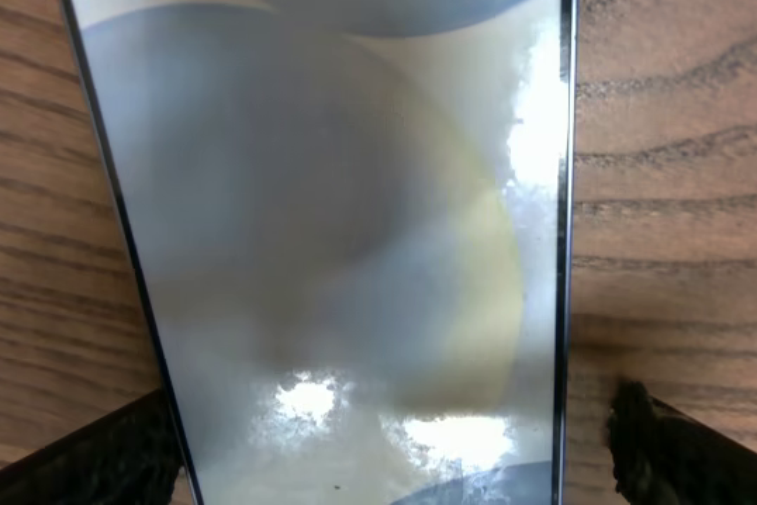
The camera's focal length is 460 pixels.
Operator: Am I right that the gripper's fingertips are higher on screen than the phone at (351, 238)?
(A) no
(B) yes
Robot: (A) no
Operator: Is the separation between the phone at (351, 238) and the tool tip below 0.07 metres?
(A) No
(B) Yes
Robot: (B) Yes
